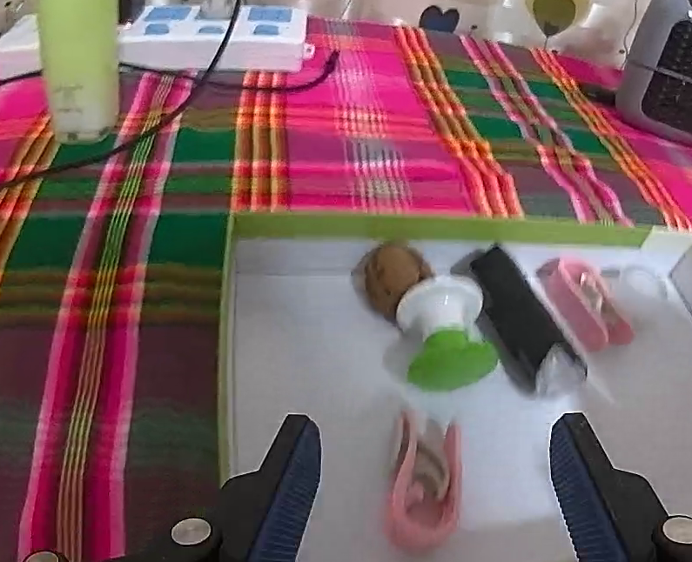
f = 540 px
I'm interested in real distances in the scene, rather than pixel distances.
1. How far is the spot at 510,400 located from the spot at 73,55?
It's about 27.9 cm.
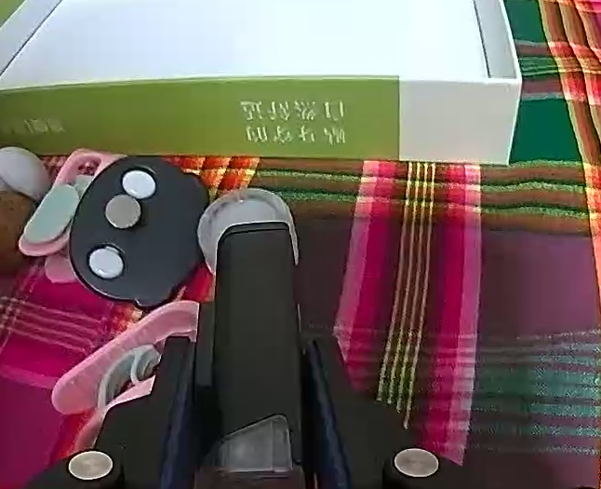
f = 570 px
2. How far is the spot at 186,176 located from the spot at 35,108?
It's about 7.3 cm.
